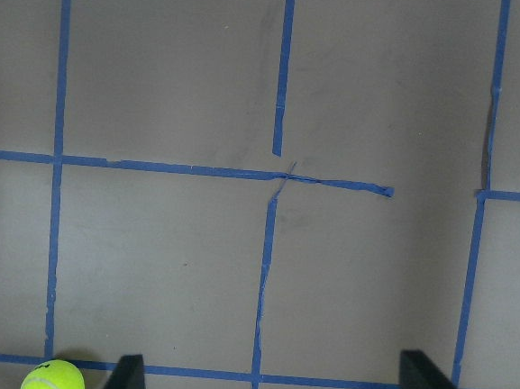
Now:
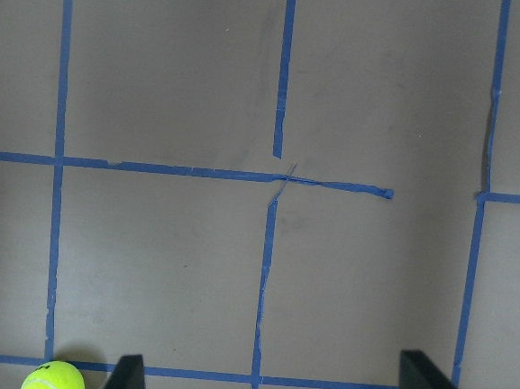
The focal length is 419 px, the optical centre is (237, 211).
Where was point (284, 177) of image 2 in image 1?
[284, 175]
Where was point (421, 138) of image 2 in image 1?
[421, 136]
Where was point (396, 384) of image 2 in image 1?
[396, 382]
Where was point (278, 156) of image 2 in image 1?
[278, 154]
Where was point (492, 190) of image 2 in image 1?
[492, 188]
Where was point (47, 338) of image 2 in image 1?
[46, 336]
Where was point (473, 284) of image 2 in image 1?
[473, 282]
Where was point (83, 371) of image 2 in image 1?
[83, 370]
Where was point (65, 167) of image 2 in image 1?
[64, 166]
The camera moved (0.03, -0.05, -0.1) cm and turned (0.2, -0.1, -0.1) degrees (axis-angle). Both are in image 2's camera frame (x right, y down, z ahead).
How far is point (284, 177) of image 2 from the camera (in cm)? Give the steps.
In image 1: (284, 175)
Lens distortion: small
With the camera's turn undone = (284, 175) rotated by (-0.2, 0.1, 0.1) degrees = (285, 177)
Parallax in x = 285 - 284 = 1 px, too small to triangulate
Depth by eye ≈ 47.1 cm
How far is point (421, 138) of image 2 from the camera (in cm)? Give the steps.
In image 1: (421, 136)
Lens distortion: small
With the camera's turn undone = (421, 136) rotated by (-0.2, 0.1, 0.1) degrees = (422, 138)
Parallax in x = 422 - 421 = 1 px, too small to triangulate
Depth by eye ≈ 46.9 cm
